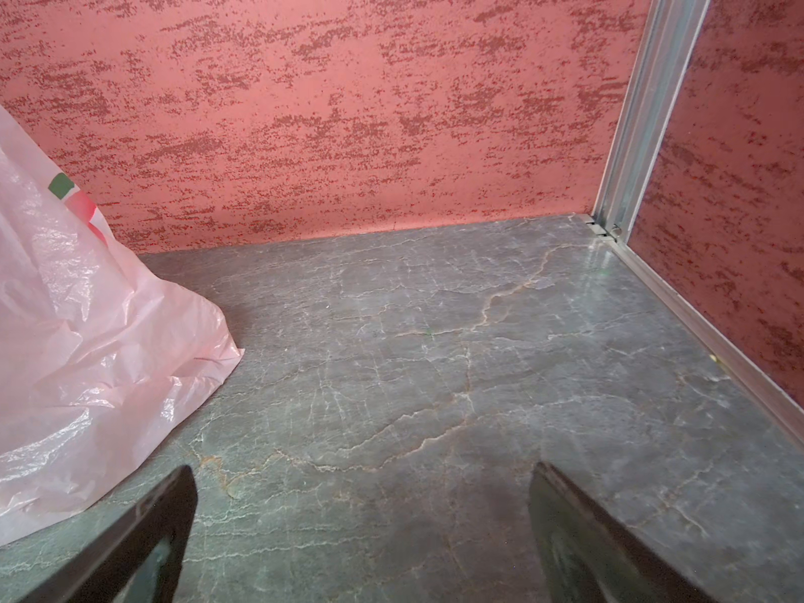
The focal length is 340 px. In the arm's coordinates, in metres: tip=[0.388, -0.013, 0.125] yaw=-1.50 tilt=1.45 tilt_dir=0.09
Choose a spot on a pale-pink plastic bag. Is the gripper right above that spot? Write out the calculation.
Pale-pink plastic bag: pixel (48, 357)
Going straight down, the gripper lands: below the image
Gap right in the image ≈ -0.184 m
Gap up in the image ≈ 0.098 m
Image right, in the arm's axes = (cos(yaw), sin(yaw)) = (cos(-1.50), sin(-1.50)) = (0.071, -0.997)
Image up, in the arm's axes = (-sin(yaw), cos(yaw)) = (0.997, 0.071)
Move = gap right * image right + gap up * image up = -0.184 * (0.071, -0.997) + 0.098 * (0.997, 0.071) = (0.085, 0.190) m
Target = tip + move = (0.388, -0.013) + (0.085, 0.190) = (0.473, 0.177) m
Distance to move = sqrt(0.085^2 + 0.190^2) = 0.208 m
Lined up (within 0.02 m)? 0.208 >= 0.02, so no
